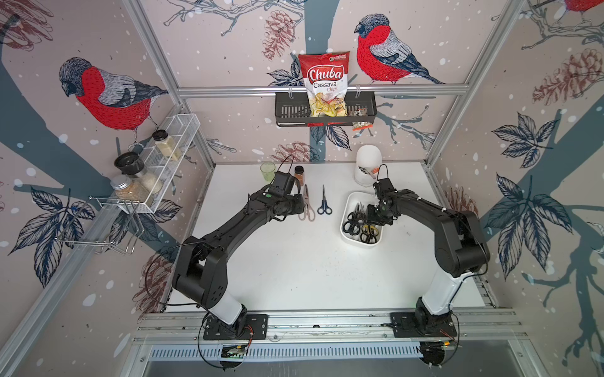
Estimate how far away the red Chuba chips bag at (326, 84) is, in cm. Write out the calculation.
Real size: about 15.6 cm
Opposite edges: (305, 84), (347, 84)
Size in pixels = 347 - 305 = 42 px
Focal length: about 230 px
Distance from the camera = focal length * real size / size in pixels = 230 * 15.6 / 42 = 85.4 cm
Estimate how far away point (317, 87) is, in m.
0.844
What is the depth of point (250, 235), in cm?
56.9
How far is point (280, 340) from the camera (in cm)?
72.7
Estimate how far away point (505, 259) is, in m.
0.808
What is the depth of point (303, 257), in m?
0.908
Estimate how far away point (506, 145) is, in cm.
78.3
